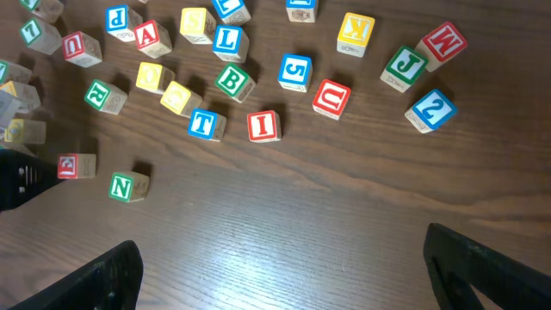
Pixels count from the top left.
Operator: If this photo were mirrored left-to-right, would the red-faced wooden cube @ [75, 164] appear on the left or right of the yellow block @ [356, 28]?
Robot: Right
Operator: In a mirrored, selfie-style preview of this shot, which way from the yellow block @ [356, 28] is the red-faced wooden cube @ [75, 164]: right or left?
Robot: Right
